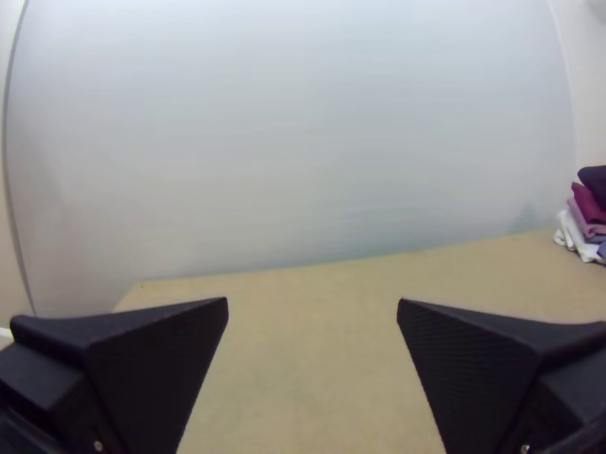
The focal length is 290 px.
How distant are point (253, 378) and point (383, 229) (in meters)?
0.45

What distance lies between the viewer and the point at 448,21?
519 millimetres

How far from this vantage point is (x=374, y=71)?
535mm

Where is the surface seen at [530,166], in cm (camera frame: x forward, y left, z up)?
(64.5, -66.3, 18.1)

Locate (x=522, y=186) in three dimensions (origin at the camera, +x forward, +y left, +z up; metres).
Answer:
(0.656, -0.628, 0.121)

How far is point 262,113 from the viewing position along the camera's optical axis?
1.711 ft

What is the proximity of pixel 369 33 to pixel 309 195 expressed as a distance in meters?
0.38

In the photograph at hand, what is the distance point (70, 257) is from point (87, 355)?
0.67 meters

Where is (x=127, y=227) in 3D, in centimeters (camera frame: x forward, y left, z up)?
(51.7, 35.9, 0.1)

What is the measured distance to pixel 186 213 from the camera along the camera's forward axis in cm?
53.6

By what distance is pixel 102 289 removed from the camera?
1.737 feet

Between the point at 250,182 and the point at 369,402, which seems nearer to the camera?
the point at 369,402

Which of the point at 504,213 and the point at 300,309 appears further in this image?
the point at 504,213

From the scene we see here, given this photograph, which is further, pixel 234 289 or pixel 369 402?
pixel 234 289

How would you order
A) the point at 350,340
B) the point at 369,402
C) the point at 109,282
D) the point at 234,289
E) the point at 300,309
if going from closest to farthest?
the point at 369,402
the point at 350,340
the point at 300,309
the point at 234,289
the point at 109,282

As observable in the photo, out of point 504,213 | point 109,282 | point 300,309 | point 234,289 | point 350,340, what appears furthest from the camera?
point 504,213

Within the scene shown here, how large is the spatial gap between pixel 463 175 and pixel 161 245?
700 mm

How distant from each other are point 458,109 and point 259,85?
18.00 inches

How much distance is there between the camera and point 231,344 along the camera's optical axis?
319 mm

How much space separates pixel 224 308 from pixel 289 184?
0.47 metres

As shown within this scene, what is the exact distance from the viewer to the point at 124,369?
4.9cm

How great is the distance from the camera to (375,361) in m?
0.27

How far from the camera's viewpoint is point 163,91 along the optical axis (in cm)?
47.5
